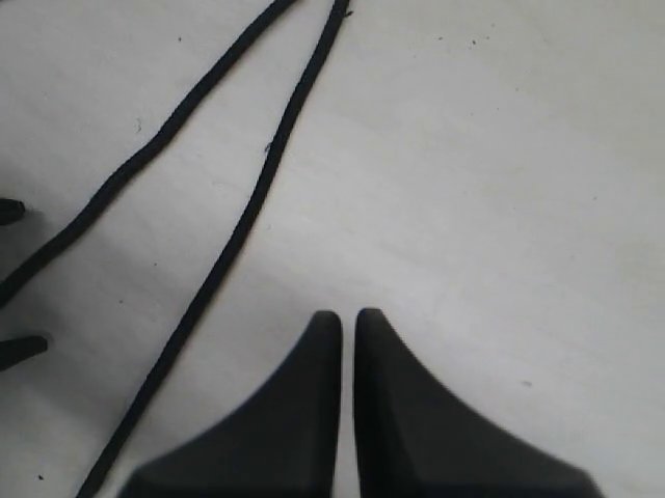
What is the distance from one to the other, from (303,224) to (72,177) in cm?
10.7

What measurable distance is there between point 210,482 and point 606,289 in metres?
0.228

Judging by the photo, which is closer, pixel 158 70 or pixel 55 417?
pixel 55 417

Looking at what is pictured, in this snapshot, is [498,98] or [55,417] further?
[498,98]

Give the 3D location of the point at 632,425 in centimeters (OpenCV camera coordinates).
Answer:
(13.2, 8.6, 22.7)

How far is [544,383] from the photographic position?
0.228 meters

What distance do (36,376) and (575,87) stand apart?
10.88 inches

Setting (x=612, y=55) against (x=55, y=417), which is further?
(x=612, y=55)

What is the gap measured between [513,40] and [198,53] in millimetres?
150

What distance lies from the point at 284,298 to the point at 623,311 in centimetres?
15.3

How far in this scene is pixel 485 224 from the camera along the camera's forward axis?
0.775 ft

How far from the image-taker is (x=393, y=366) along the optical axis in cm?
8.9

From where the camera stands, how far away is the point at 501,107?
0.244 metres

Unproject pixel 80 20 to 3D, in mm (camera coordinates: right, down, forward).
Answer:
(-118, -99, 243)

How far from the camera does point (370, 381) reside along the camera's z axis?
8.7 centimetres

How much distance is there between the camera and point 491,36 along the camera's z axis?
248mm

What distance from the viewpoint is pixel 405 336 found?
229 mm

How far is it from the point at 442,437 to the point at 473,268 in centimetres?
17.6

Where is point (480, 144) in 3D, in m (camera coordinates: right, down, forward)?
(0.070, -0.040, 0.241)

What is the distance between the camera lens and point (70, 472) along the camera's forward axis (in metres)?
0.217

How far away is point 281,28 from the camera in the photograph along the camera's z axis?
0.245 meters
